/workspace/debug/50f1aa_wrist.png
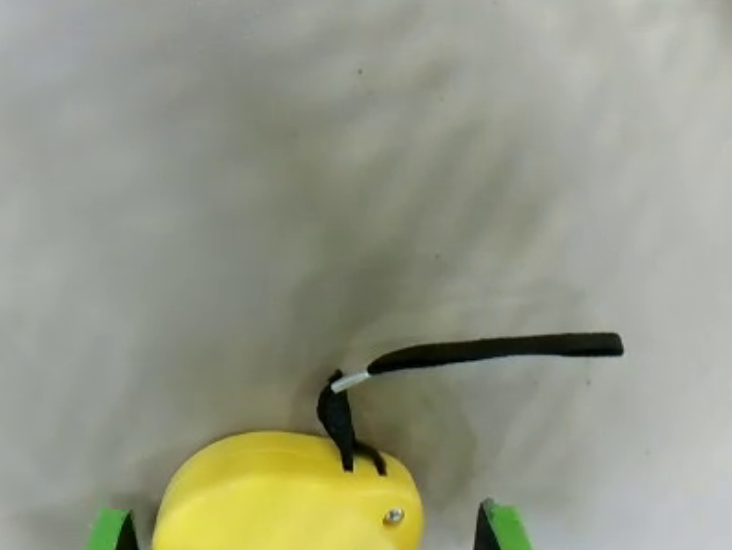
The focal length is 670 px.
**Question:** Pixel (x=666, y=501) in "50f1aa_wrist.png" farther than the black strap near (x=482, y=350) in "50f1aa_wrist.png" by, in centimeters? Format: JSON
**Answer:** {"answer_cm": 2.5}

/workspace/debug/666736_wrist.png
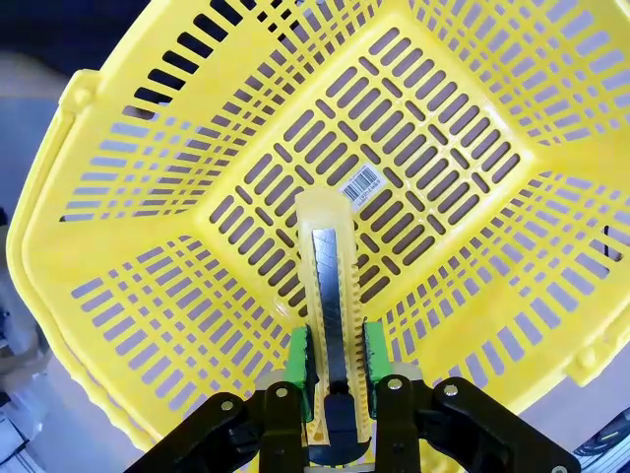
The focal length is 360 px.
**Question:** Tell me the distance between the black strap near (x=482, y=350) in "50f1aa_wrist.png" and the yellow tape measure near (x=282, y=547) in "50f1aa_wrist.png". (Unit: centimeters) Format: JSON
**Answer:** {"answer_cm": 5.9}

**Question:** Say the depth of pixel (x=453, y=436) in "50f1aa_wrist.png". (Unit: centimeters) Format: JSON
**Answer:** {"answer_cm": 15.1}

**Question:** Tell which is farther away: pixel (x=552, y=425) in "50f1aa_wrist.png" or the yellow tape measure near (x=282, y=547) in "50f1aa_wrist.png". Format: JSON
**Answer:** {"answer": "pixel (x=552, y=425) in \"50f1aa_wrist.png\""}

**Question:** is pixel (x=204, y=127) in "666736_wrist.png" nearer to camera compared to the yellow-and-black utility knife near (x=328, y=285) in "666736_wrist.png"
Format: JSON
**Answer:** {"answer": false}

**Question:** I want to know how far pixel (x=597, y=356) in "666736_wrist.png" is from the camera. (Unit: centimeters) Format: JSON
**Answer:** {"answer_cm": 11.1}

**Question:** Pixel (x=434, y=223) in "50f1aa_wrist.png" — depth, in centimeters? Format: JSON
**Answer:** {"answer_cm": 13.5}

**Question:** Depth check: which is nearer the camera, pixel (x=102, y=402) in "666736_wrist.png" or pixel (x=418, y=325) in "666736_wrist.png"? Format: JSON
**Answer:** {"answer": "pixel (x=102, y=402) in \"666736_wrist.png\""}

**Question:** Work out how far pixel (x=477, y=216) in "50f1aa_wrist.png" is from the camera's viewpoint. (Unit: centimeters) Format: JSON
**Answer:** {"answer_cm": 13.6}

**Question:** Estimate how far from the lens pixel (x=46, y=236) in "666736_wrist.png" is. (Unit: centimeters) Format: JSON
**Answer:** {"answer_cm": 17.9}

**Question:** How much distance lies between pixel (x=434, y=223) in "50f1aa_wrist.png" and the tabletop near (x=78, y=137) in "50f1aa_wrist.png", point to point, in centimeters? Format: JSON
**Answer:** {"answer_cm": 7.3}

